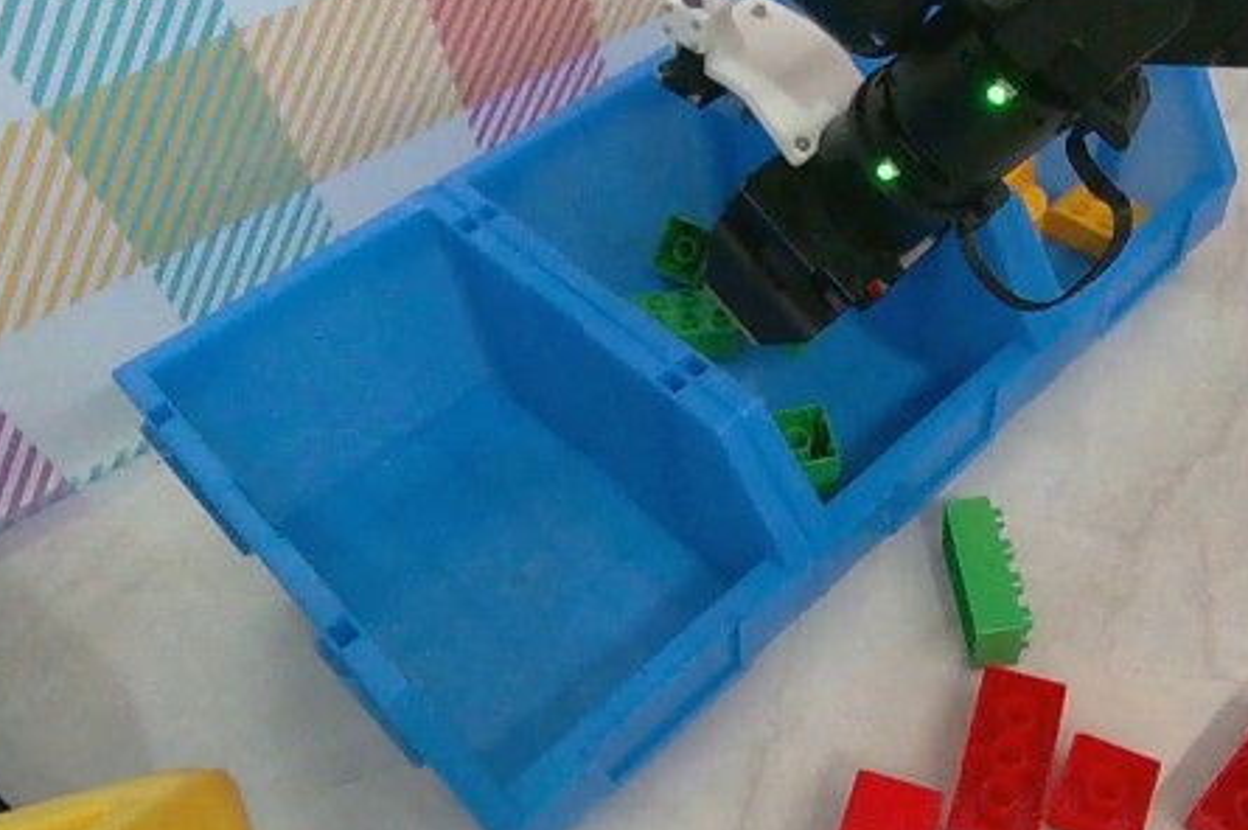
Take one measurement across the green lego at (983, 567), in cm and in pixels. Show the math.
True size: about 6.9 cm
Edges: (967, 499), (1006, 663)
Size in the image = sqrt((1006 - 967)^2 + (663 - 499)^2) = 169 px
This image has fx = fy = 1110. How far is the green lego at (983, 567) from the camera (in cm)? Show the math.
Distance = focal length * true size / size in the image = 1110 * 6.9 / 169 = 45.3 cm
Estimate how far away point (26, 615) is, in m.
0.49
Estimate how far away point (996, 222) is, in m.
0.45
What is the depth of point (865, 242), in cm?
40.8
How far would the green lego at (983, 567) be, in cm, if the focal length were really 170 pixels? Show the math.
Distance = focal length * true size / size in the image = 170 * 6.9 / 169 = 6.9 cm
